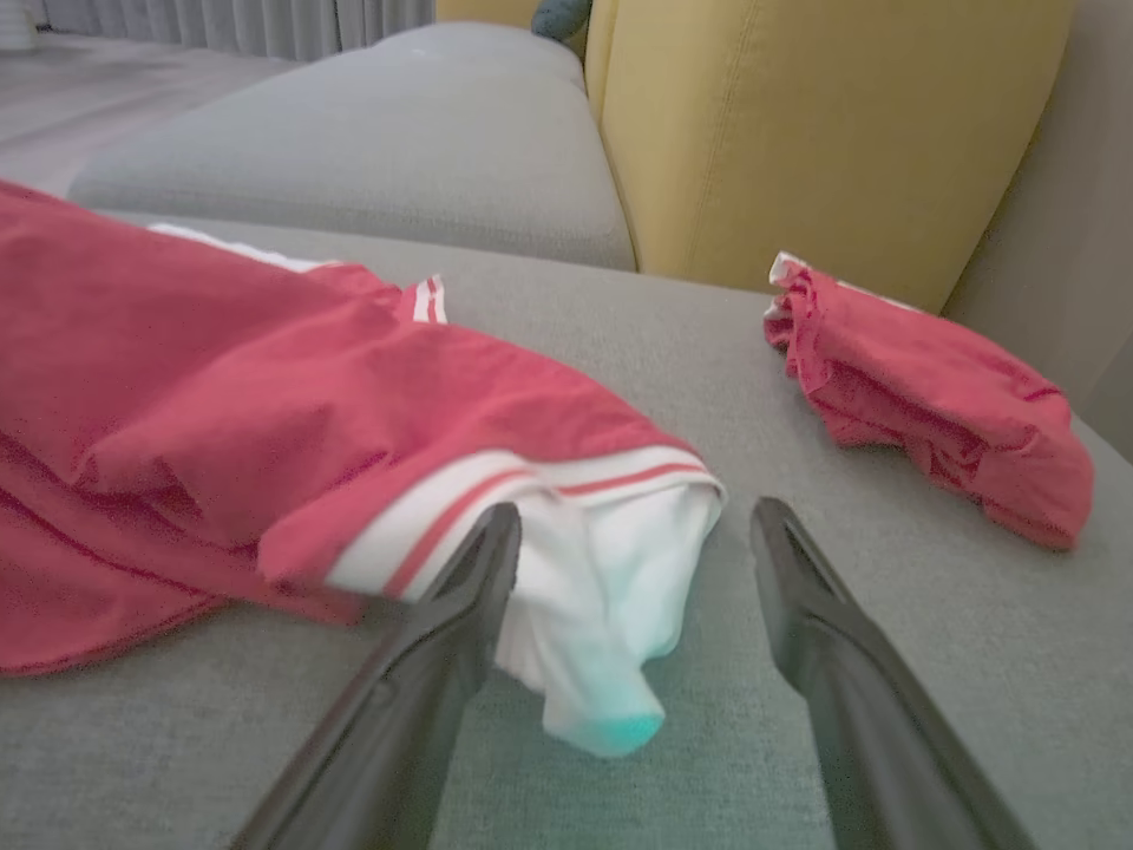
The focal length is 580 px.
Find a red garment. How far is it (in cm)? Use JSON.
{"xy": [912, 385], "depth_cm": 23.5}
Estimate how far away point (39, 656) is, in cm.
13.9
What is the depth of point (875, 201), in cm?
52.3
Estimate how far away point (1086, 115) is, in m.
0.48
